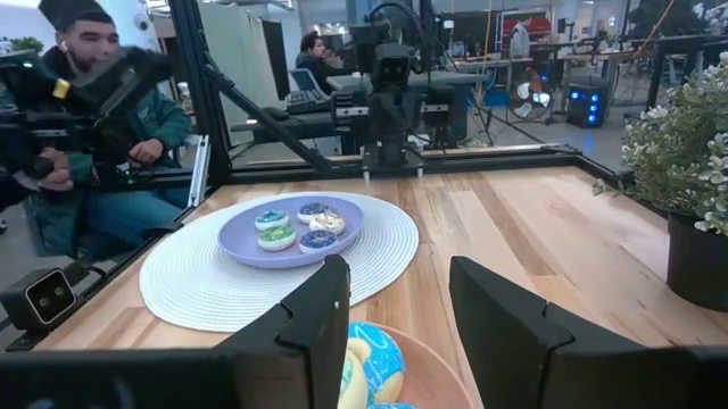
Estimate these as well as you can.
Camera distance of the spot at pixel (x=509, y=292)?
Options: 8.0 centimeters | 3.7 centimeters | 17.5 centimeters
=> 8.0 centimeters
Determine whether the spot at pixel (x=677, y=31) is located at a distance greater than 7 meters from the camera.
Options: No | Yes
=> No
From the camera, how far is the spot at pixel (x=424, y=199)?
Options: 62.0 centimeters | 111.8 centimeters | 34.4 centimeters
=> 62.0 centimeters
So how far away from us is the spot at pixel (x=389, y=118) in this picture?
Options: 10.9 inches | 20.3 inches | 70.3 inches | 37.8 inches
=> 20.3 inches
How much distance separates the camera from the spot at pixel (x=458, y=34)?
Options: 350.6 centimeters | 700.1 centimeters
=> 350.6 centimeters
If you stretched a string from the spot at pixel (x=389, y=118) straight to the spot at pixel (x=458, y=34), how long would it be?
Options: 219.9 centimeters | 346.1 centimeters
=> 346.1 centimeters
